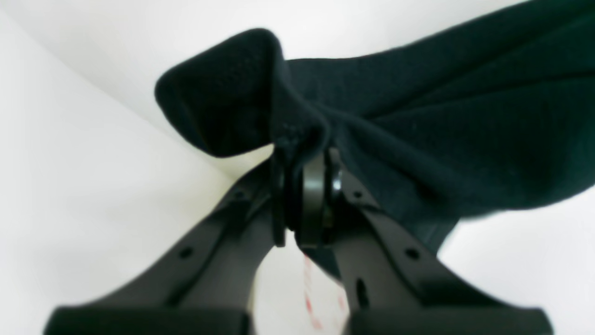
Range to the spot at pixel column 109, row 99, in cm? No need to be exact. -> The spot at pixel column 109, row 99 sits about 62 centimeters away.
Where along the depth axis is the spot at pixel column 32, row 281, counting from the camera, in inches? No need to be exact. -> About 16 inches.
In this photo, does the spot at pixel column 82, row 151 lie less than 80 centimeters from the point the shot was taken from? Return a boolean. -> true
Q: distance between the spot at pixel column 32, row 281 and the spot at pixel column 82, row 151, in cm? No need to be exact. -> Roughly 26 centimeters.
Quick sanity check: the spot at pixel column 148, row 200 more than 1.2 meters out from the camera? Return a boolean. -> false
